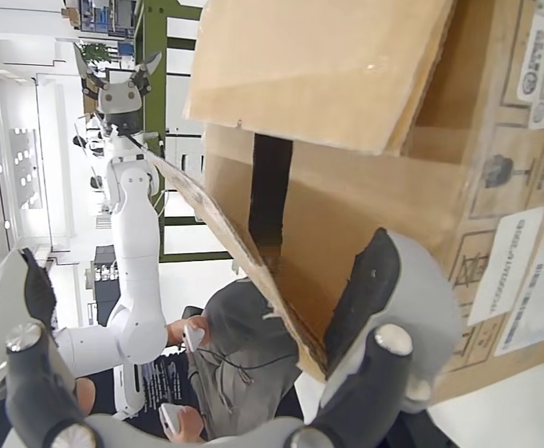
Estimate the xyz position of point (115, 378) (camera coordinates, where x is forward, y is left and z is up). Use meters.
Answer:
(0.805, 0.436, -0.437)

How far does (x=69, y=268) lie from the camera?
5.638 meters

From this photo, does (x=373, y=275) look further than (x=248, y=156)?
No

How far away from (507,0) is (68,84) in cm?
700.0

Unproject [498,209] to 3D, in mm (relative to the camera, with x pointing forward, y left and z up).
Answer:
(132, -83, 5)

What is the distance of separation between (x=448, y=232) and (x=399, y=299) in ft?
0.168

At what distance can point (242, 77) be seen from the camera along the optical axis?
0.783 ft

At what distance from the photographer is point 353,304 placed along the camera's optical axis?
0.322ft

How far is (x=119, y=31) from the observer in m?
4.681

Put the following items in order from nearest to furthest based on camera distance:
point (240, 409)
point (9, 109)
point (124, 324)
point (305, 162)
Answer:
1. point (305, 162)
2. point (124, 324)
3. point (240, 409)
4. point (9, 109)

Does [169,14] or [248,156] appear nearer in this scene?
[248,156]

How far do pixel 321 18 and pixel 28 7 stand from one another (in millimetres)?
6406

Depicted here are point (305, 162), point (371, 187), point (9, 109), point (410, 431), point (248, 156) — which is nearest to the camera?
point (410, 431)

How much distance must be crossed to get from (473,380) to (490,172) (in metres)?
0.116

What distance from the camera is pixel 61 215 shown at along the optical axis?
5.768 m

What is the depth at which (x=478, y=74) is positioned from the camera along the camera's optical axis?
109 millimetres

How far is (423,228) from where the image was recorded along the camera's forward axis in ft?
0.437

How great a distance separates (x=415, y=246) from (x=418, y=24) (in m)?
0.072

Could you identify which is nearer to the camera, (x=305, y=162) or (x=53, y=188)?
(x=305, y=162)

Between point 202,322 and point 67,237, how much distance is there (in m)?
6.400

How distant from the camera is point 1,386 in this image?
0.059 metres

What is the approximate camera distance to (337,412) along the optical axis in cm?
6.4

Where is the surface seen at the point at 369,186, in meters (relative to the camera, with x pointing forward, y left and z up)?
(0.159, -0.043, 0.017)
